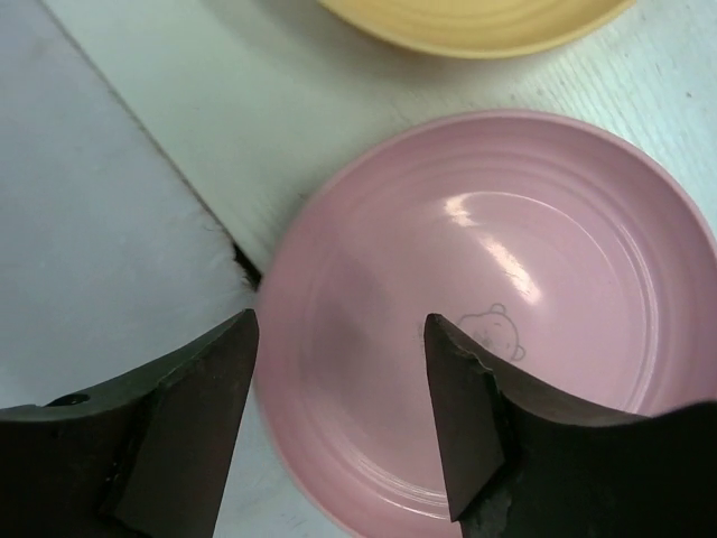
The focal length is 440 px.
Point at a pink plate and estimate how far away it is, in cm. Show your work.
Pixel: (504, 336)
Edges: (267, 424), (686, 195)
Span in pixels = sqrt((686 - 267)^2 + (424 - 195)^2) = 477 px
Real span ≈ 19.9 cm
Distance from the camera = focal length * real span / span in pixels = 440 * 19.9 / 477 = 18.4 cm
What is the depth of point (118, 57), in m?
0.184
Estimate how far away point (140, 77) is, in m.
0.185
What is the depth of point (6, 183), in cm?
19.4
